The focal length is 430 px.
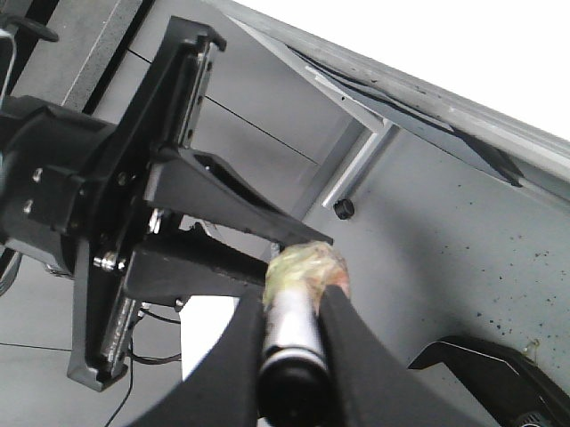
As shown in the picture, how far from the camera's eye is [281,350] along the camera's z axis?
85mm

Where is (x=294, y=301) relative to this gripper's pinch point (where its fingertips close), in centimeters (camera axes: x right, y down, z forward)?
(0.1, -0.8, -1.0)

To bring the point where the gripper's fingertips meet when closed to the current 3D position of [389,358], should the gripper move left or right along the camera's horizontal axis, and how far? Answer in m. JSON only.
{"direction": "right", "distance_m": 0.017}

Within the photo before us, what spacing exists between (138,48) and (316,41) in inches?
25.59

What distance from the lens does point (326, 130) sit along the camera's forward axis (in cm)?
129.0

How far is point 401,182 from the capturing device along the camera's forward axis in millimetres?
1302

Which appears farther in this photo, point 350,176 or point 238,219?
point 350,176

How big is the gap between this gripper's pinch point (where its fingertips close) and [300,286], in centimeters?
1.0

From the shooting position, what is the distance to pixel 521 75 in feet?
0.708

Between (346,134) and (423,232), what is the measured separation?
0.375 meters

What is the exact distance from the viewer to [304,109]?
3.954 ft

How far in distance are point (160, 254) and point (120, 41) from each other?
0.833 metres

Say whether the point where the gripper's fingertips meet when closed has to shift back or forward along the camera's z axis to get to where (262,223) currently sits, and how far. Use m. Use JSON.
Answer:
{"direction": "forward", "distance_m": 0.050}

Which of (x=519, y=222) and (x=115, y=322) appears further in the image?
(x=519, y=222)

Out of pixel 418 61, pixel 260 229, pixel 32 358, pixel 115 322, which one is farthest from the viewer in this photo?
pixel 32 358

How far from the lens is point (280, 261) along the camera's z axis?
0.141 metres

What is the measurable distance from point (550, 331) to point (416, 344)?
0.310 meters

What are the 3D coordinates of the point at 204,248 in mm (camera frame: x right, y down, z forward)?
(-37, 19, 191)

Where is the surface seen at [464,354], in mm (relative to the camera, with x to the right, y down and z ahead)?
(370, 316, 925)

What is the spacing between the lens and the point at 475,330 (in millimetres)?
1025

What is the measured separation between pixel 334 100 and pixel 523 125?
96.8 centimetres

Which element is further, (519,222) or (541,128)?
(519,222)

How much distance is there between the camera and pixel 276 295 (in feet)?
0.375

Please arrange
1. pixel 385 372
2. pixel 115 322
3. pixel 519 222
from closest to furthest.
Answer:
pixel 385 372, pixel 115 322, pixel 519 222

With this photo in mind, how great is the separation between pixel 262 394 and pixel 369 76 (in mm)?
284

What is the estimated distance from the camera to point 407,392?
0.068 m

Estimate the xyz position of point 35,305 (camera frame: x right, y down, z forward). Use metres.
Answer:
(-0.663, 0.265, 1.151)
